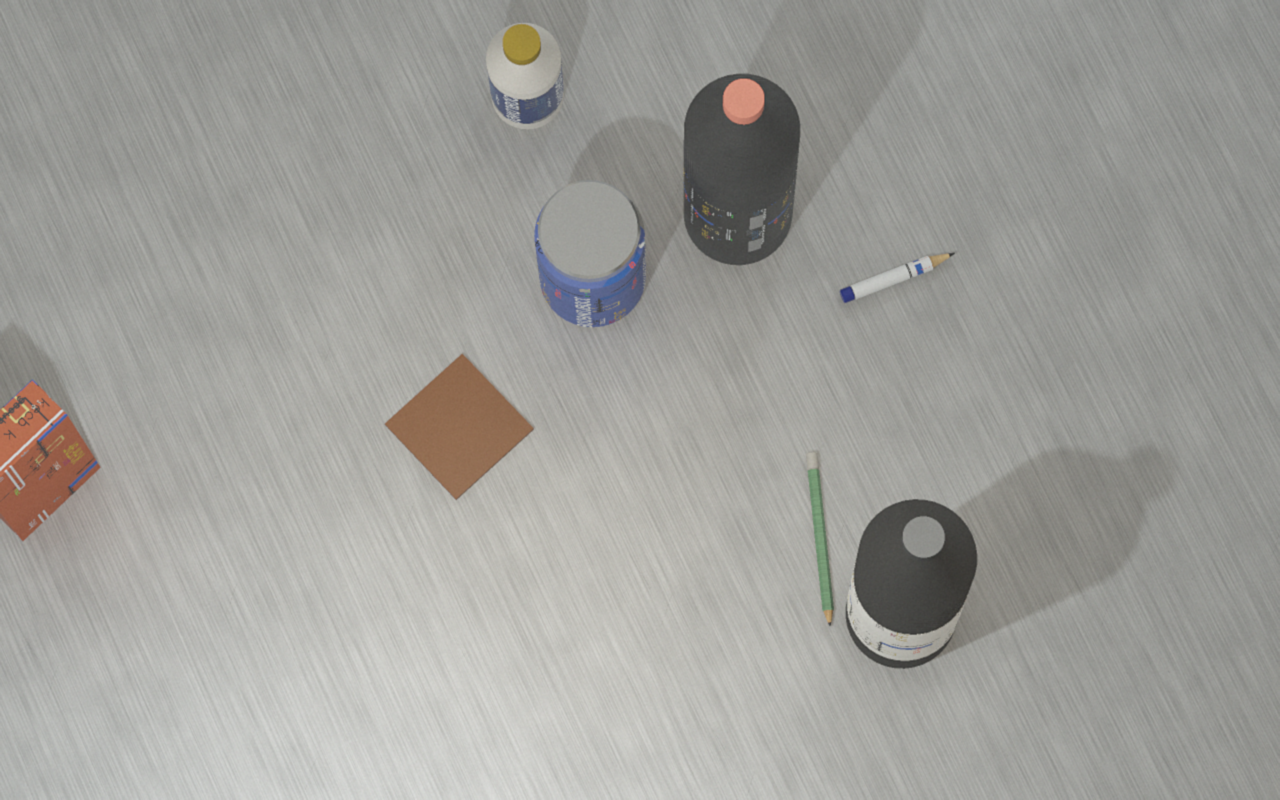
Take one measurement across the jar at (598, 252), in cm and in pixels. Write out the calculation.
Real size ≈ 8.3 cm
Edge pixels: (536, 255), (644, 251)
Size in pixels = √((644 - 536)² + (255 - 251)²) = 108 px
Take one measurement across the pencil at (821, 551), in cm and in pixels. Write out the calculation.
Real size ≈ 14.0 cm
Edge pixels: (811, 452), (829, 626)
Size in pixels = √((829 - 811)² + (626 - 452)²) = 175 px
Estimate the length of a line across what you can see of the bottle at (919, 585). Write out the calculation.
Real size ≈ 8.5 cm
Edge pixels: (853, 571), (966, 596)
Size in pixels = √((966 - 853)² + (596 - 571)²) = 116 px
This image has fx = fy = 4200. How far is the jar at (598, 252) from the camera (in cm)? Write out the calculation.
Distance from the camera = focal length · real size / size in pixels = 4200 · 8.3 / 108 = 322.8 cm
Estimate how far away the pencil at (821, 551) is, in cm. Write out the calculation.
Distance from the camera = focal length · real size / size in pixels = 4200 · 14.0 / 175 = 336.0 cm
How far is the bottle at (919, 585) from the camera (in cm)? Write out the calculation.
Distance from the camera = focal length · real size / size in pixels = 4200 · 8.5 / 116 = 307.8 cm
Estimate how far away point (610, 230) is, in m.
3.228
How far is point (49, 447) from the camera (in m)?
3.185
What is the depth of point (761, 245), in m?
3.328
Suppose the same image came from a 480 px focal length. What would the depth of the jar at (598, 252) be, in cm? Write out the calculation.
Distance from the camera = focal length · real size / size in pixels = 480 · 8.3 / 108 = 36.9 cm
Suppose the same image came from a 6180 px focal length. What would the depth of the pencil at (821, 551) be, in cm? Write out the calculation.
Distance from the camera = focal length · real size / size in pixels = 6180 · 14.0 / 175 = 494.4 cm
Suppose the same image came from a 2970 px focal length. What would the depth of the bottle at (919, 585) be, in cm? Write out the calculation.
Distance from the camera = focal length · real size / size in pixels = 2970 · 8.5 / 116 = 217.6 cm
